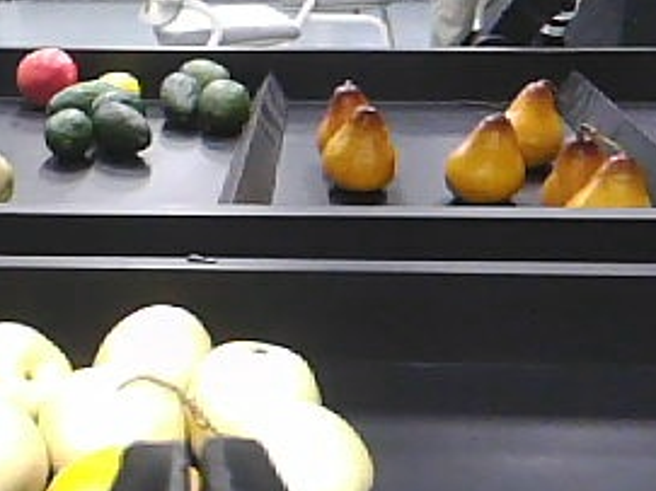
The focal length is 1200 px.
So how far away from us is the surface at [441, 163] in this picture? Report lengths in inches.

Approx. 53.5 inches

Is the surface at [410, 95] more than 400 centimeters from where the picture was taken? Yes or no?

No

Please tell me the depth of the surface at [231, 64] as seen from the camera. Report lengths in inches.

Approx. 63.4 inches

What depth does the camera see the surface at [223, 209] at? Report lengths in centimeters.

Approx. 95.3 centimeters

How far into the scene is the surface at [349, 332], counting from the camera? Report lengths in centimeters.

Approx. 86.3 centimeters

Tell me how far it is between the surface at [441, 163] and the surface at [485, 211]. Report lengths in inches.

Approx. 15.6 inches

